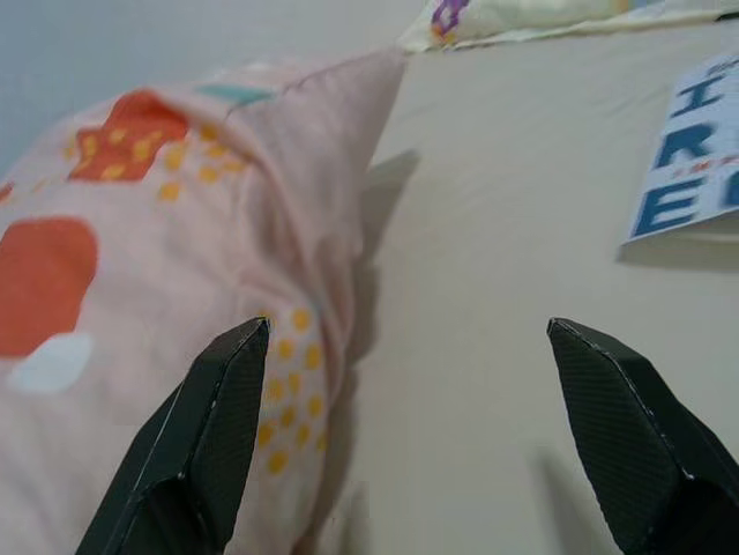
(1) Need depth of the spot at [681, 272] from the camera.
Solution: 224 millimetres
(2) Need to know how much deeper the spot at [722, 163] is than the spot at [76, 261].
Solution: 65 millimetres
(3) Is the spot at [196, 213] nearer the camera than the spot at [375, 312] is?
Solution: Yes
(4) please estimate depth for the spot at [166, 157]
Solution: 210 millimetres
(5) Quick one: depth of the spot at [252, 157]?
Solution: 216 millimetres
